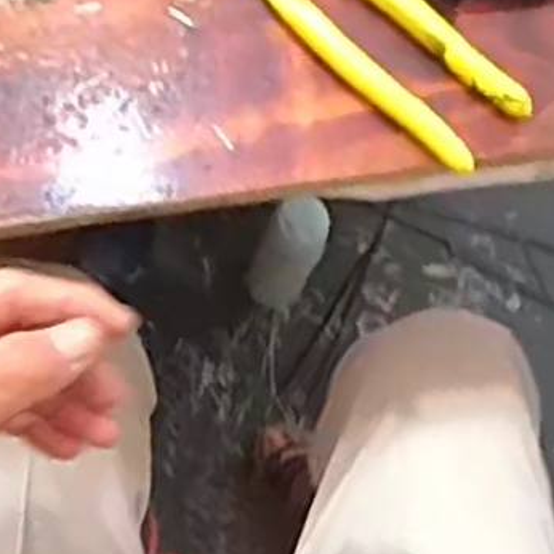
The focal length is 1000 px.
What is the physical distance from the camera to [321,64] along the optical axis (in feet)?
1.397

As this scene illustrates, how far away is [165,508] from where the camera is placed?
105.8 centimetres

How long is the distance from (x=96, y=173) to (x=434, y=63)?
0.151 meters

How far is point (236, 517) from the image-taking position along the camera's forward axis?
1056mm

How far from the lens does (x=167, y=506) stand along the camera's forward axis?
1060 mm

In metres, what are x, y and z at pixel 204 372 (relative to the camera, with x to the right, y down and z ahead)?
(-0.082, 0.106, 1.112)

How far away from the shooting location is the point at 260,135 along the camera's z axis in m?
0.414

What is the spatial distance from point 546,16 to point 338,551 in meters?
0.292

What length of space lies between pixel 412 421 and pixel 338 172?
0.607 ft

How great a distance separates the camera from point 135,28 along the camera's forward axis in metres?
0.419

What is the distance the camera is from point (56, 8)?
418 millimetres

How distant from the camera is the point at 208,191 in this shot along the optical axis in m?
0.409

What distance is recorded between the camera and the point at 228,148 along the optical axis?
0.413 meters

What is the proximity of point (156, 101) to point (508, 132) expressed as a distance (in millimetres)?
150

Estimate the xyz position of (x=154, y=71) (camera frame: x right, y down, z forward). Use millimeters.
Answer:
(-52, -87, 416)

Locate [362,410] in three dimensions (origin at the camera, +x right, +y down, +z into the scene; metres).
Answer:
(0.048, 0.076, 0.572)
